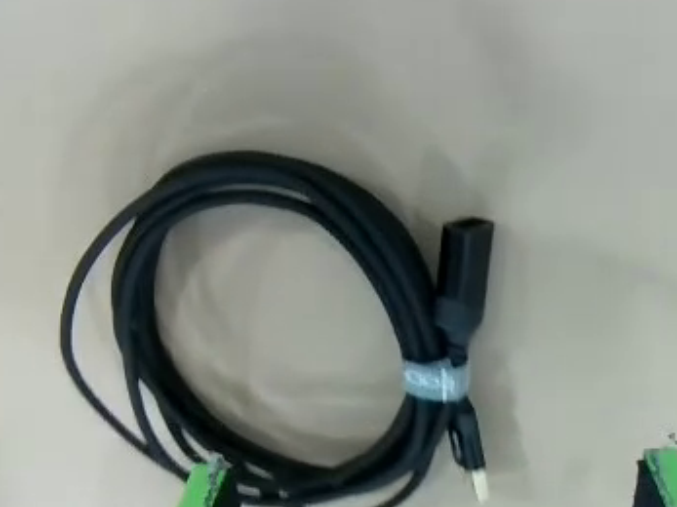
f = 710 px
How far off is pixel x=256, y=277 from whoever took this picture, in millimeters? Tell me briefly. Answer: Looking through the camera, pixel x=256, y=277 is about 241 mm away.
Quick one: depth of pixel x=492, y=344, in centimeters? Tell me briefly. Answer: Pixel x=492, y=344 sits 21.6 cm from the camera.
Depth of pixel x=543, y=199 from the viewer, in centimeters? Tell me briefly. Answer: From the lens, pixel x=543, y=199 is about 19.3 cm away.
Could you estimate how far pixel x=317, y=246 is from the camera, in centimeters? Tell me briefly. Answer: From where the picture was taken, pixel x=317, y=246 is about 22.7 cm away.
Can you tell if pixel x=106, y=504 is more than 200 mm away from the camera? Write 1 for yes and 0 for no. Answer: 1
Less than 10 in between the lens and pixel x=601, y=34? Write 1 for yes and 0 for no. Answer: 1
